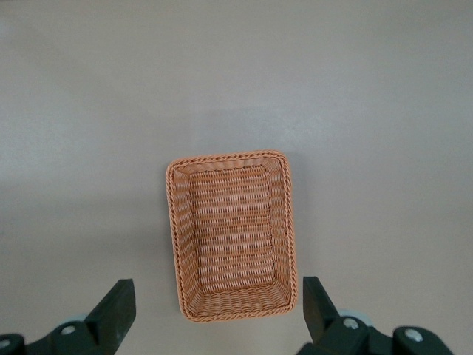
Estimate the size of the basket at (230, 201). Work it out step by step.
Actual size: about 33.6 cm
Edge pixels: (225, 154), (241, 317)
Apparent size = sqrt((241 - 225)^2 + (317 - 154)^2) = 164 px
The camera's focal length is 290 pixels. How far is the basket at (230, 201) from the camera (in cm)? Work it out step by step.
Distance from the camera = focal length * actual size / apparent size = 290 * 33.6 / 164 = 59.4 cm
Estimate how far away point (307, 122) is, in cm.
61.5
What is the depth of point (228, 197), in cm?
62.4
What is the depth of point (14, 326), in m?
0.645
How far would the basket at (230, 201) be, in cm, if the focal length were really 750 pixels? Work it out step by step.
Distance from the camera = focal length * actual size / apparent size = 750 * 33.6 / 164 = 153.7 cm
